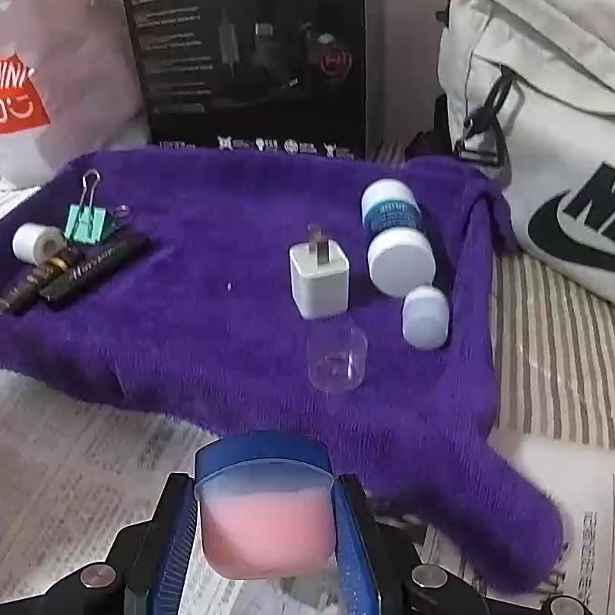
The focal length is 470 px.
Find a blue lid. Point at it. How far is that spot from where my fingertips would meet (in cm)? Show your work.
Where the fingertips would meet: pixel (269, 498), depth ≈ 12.9 cm
Blue lid: pixel (255, 446), depth ≈ 11.8 cm
Ahead = object depth - fingertip depth = 11.8 - 12.9 = -1.1 cm
Right of the fingertips ≈ -0.4 cm
Down from the fingertips ≈ -1.7 cm
Distance = √(ahead² + right² + down²) = √((-1.1)² + (-0.4)² + (-1.7)²) = 2.1 cm
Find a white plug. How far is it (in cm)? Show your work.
Location: (319, 261)
Opposite edges: (316, 226), (323, 317)
Apparent size = √((323 - 316)² + (317 - 226)²) = 91 px
Actual size ≈ 4.7 cm
Depth = focal length × actual size / apparent size = 470 × 4.7 / 91 = 24.3 cm
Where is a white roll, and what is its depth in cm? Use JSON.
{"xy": [36, 243], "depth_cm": 28.5}
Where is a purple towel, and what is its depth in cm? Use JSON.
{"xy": [197, 333], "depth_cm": 24.2}
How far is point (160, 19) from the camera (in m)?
0.31
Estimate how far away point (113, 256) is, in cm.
28.4
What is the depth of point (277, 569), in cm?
10.6
